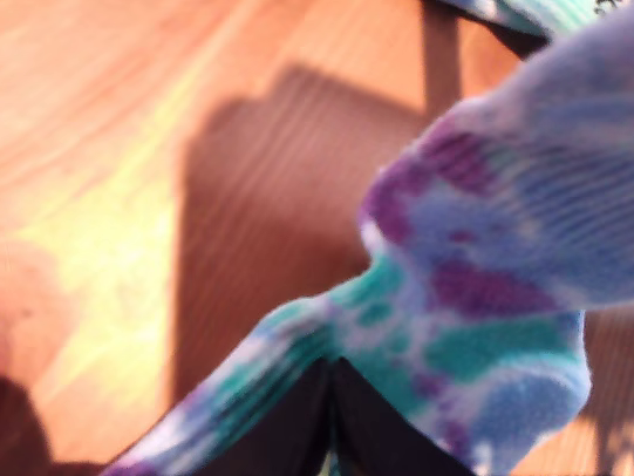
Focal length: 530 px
(1) Give the depth of pixel [50, 198] relative to the camera.
Solution: It's roughly 11.7 cm from the lens.
(2) What's the depth to pixel [500, 446]?
Solution: About 13.3 cm.
(3) what is the distance from camera to pixel [326, 291] minus the distance to pixel [366, 392]
Solution: Around 3.4 cm, I think.
(4) Can you see whether pixel [72, 341] or pixel [164, 83] is farther from the camera?
Solution: It's pixel [164, 83].
(5) How far does pixel [447, 401] lie from the point of view of this shot?
Solution: It's roughly 13.0 cm from the lens.
(6) How far is pixel [326, 291] to pixel [164, 83]?
Solution: That's roughly 6.7 cm.
(7) How far is it from pixel [72, 341] over to pixel [366, 392]?
Solution: I'd say 6.3 cm.
